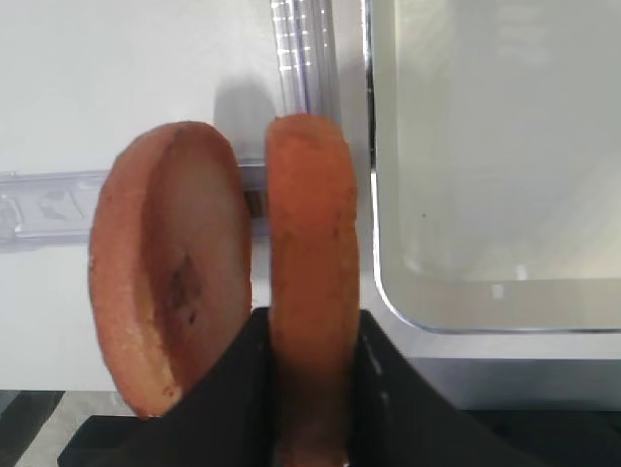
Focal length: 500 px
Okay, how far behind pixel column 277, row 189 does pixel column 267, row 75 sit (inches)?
approximately 4.0 inches
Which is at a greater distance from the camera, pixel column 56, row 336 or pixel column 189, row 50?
pixel column 56, row 336
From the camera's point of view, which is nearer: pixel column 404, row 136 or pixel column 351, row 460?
pixel column 351, row 460
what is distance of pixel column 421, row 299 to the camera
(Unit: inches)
approximately 8.5 inches
